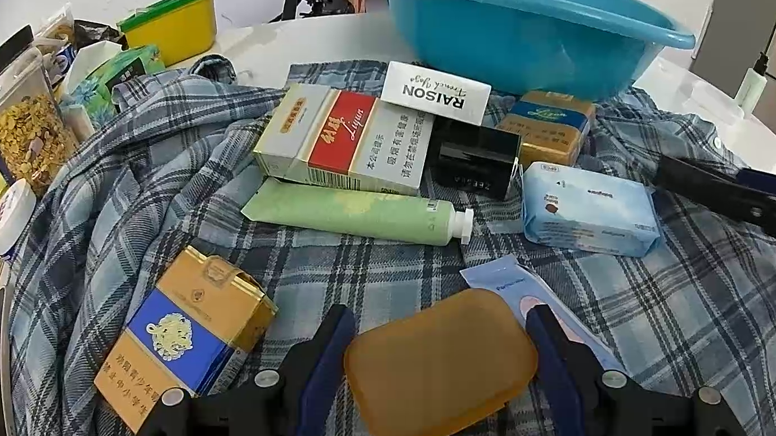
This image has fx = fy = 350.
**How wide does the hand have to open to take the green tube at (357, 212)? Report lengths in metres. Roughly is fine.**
Maybe 0.02 metres.

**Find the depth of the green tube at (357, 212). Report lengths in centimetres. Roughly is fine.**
I'd say 16 centimetres.

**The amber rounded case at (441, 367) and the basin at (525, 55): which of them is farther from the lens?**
The basin sits farther back.

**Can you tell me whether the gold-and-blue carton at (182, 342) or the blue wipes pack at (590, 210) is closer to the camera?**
It looks like the gold-and-blue carton is nearer.

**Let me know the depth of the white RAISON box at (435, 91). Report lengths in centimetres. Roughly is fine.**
The white RAISON box at (435, 91) sits about 17 centimetres away.

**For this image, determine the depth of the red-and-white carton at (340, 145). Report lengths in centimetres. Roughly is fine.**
I'd estimate 17 centimetres.

